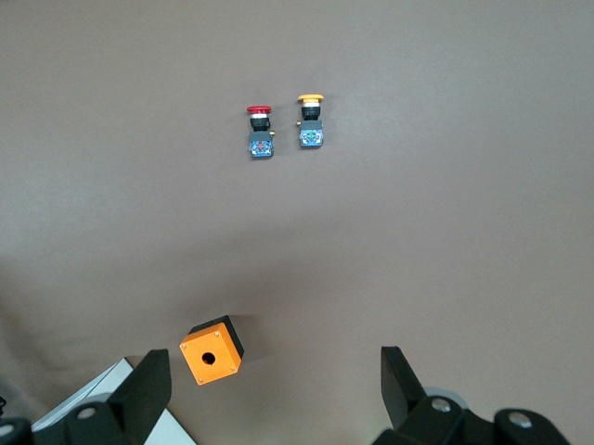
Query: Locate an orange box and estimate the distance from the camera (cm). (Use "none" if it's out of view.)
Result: (212,350), 57.3cm
